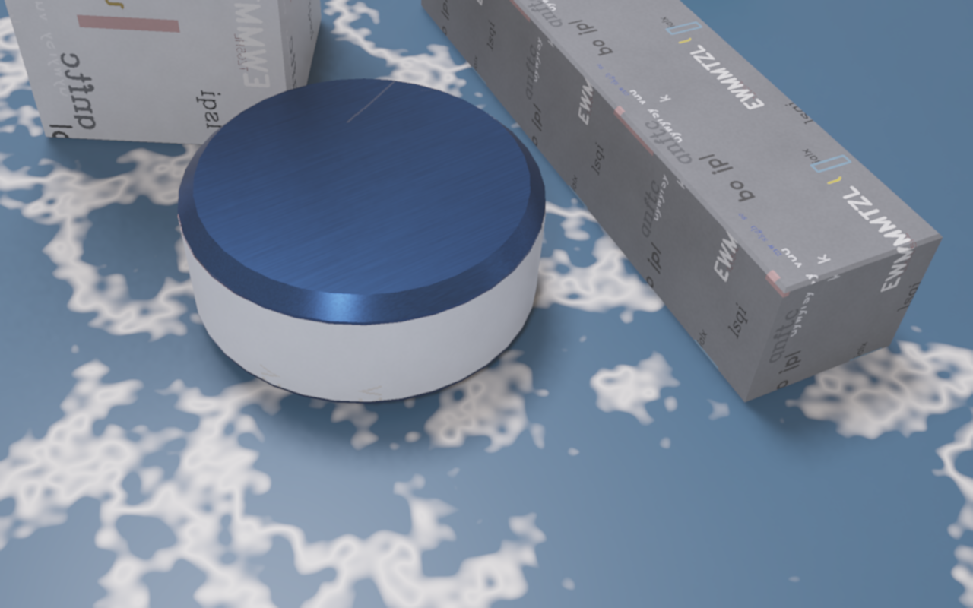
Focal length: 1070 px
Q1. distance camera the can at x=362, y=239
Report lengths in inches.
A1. Maybe 9.1 in.

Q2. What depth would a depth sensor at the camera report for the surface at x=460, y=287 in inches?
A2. The surface at x=460, y=287 sits about 8.9 in away.

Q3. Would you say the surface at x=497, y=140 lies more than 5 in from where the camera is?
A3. Yep.

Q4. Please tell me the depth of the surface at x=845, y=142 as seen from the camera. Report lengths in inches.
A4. 12.8 in from the camera.

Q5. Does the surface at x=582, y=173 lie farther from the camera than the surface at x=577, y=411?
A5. Yep.

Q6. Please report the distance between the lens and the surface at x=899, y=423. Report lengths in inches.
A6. I'd estimate 9.8 in.

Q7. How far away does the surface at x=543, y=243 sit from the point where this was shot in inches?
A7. Around 11.2 in.

